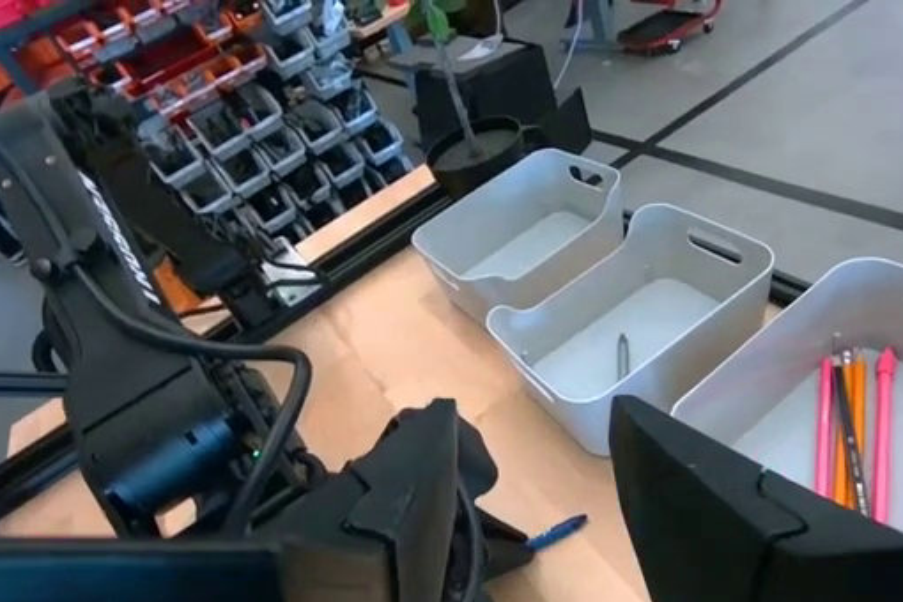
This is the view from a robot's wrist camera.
Would packing the blue pen at (x=563, y=530) away shrink the tally of items right of the gripper in the camera's view?
Yes
Swiping the blue pen at (x=563, y=530) toward the gripper: left or right, from the camera's view?
Left
